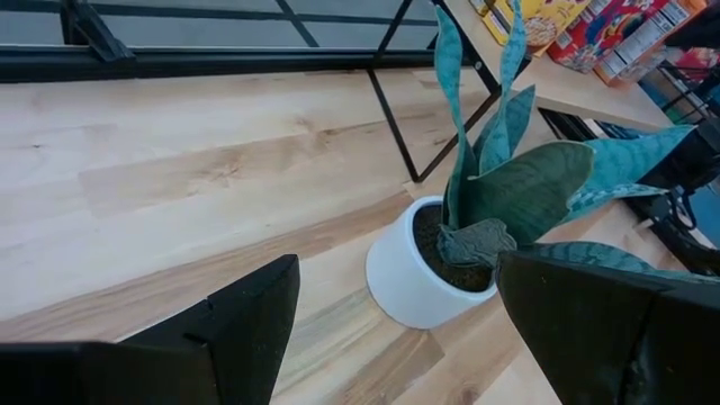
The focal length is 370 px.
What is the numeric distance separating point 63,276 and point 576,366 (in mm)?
276

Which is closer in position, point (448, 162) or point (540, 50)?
point (540, 50)

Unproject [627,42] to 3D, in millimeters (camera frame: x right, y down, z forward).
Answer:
(323, -199, 441)

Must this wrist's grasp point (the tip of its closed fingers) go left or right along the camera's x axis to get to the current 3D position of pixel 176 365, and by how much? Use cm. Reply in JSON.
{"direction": "left", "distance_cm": 3.7}

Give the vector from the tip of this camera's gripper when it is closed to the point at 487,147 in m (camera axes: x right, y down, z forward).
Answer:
(0.068, -0.055, 0.118)

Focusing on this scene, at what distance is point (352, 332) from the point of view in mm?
288

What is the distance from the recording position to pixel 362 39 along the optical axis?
230.3 cm

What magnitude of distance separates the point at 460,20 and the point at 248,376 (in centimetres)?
38.6

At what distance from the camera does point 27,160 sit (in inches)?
9.89

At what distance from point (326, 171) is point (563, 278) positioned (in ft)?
1.008

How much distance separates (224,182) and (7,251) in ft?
0.464

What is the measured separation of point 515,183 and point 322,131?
0.264 m

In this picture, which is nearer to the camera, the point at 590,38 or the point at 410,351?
the point at 410,351

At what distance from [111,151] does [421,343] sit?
0.966 ft

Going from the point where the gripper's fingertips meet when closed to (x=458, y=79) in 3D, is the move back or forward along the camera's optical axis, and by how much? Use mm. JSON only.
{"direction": "forward", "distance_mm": 100}

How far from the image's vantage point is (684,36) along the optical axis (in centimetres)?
43.1

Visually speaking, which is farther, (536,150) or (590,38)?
(590,38)

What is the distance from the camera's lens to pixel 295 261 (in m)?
0.106

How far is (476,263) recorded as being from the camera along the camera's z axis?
26.9 centimetres

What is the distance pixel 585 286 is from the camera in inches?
2.76

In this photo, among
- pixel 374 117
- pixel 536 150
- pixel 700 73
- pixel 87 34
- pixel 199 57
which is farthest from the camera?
pixel 700 73

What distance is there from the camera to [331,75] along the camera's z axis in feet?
1.505

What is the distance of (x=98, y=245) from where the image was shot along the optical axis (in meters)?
0.242

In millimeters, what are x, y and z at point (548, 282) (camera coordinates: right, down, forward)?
(40, 17, 79)

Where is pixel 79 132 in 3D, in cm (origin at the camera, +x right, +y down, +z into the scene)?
(-21.9, -5.6, 27.8)

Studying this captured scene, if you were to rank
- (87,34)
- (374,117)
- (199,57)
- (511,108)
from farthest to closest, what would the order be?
(374,117), (199,57), (87,34), (511,108)

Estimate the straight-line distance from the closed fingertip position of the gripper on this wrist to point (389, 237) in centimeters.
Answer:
18.8
